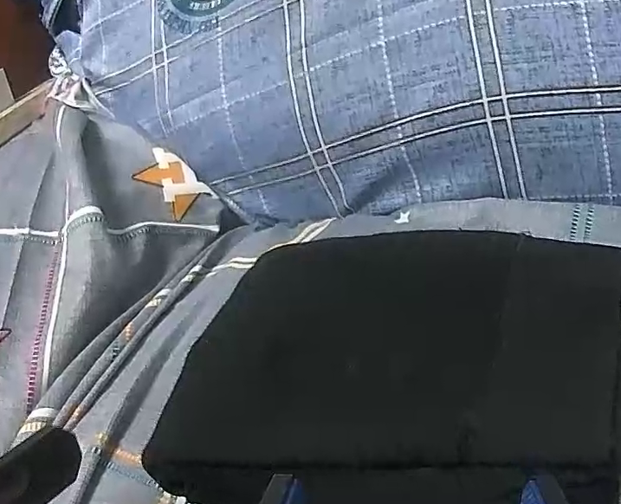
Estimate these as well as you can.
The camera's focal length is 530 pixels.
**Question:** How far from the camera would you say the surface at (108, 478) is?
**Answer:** ~28.0 centimeters

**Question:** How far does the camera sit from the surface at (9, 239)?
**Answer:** ~42.4 centimeters

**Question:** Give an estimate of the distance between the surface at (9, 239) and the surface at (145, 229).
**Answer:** ~12.9 centimeters

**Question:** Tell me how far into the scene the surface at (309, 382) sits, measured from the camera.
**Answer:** ~21.7 centimeters

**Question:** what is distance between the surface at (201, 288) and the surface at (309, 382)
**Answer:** ~24.3 centimeters

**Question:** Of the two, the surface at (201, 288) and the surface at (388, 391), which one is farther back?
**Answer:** The surface at (201, 288)

